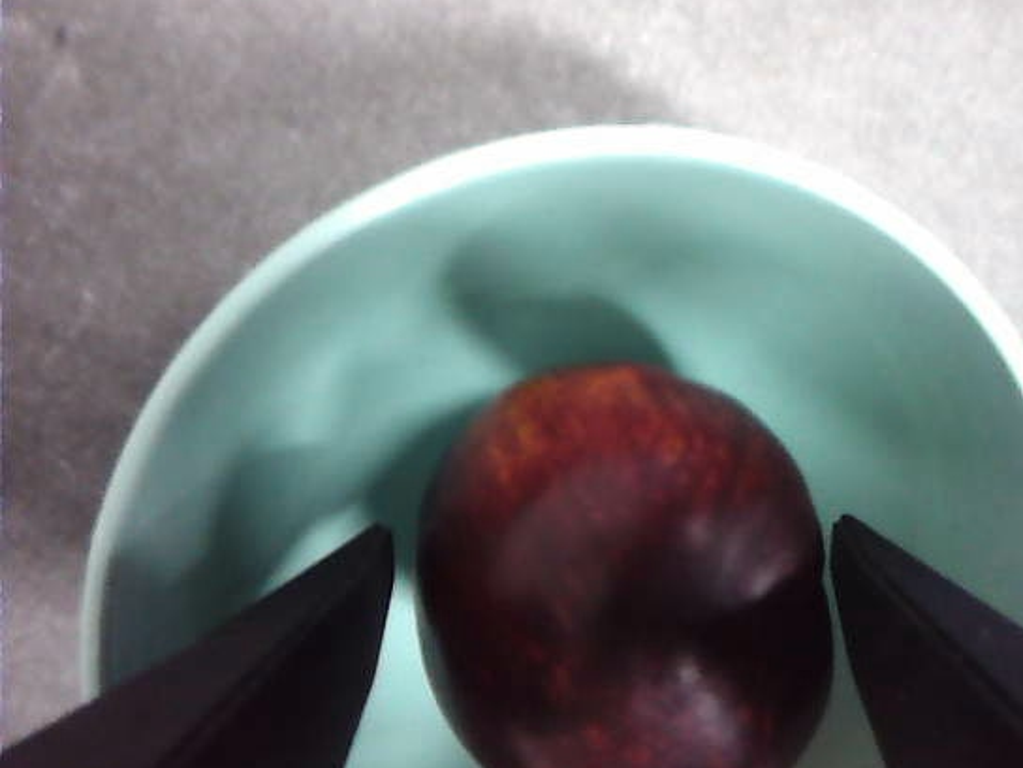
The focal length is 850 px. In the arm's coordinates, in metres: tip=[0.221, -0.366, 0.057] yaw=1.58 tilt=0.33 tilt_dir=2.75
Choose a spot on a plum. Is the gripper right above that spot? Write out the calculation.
Plum: pixel (627, 578)
Where the gripper would land: (622, 544)
Error right in the image ≈ -0.003 m
Error up in the image ≈ 0.004 m
Image right, in the arm's axes = (cos(yaw), sin(yaw)) = (cos(1.58), sin(1.58)) = (-0.009, 1.000)
Image up, in the arm's axes = (-sin(yaw), cos(yaw)) = (-1.000, -0.009)
Move = error right * image right + error up * image up = -0.003 * (-0.009, 1.000) + 0.004 * (-1.000, -0.009) = (-0.004, -0.003) m
Goal = tip + move = (0.221, -0.366) + (-0.004, -0.003) = (0.217, -0.369) m
Distance to move = sqrt((-0.004)^2 + (-0.003)^2) = 0.005 m
Lined up (within 0.02 m)? 0.005 < 0.02, so yes
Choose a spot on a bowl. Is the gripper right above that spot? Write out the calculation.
Bowl: pixel (283, 377)
Where the gripper would land: (622, 544)
Error right in the image ≈ -0.046 m
Error up in the image ≈ 0.025 m
Image right, in the arm's axes = (cos(yaw), sin(yaw)) = (cos(1.58), sin(1.58)) = (-0.009, 1.000)
Image up, in the arm's axes = (-sin(yaw), cos(yaw)) = (-1.000, -0.009)
Move = error right * image right + error up * image up = -0.046 * (-0.009, 1.000) + 0.025 * (-1.000, -0.009) = (-0.025, -0.046) m
Goal = tip + move = (0.221, -0.366) + (-0.025, -0.046) = (0.196, -0.412) m
Distance to move = sqrt((-0.025)^2 + (-0.046)^2) = 0.052 m
Lined up (within 0.02 m)? 0.052 >= 0.02, so no
